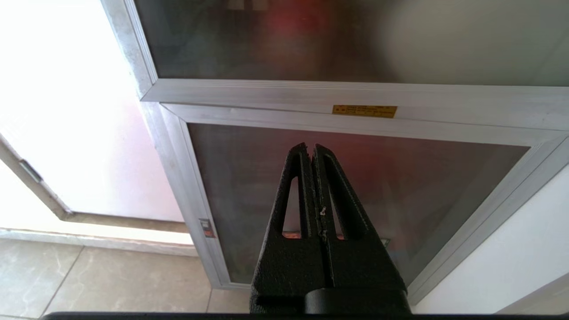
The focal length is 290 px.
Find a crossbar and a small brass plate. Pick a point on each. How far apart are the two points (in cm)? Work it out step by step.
Crossbar: at (355, 95), depth ≈ 39.4 cm
Small brass plate: at (364, 110), depth ≈ 41.0 cm
Offset across the image ≈ 2.4 cm
Depth offset = 41.0 - 39.4 = 1.6 cm
Straight-line distance = √(offset across the image² + depth offset²) = √(2.4² + 1.6²) = 2.9 cm
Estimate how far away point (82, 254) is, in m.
1.204
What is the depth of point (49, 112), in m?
0.757
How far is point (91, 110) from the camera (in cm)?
73.9
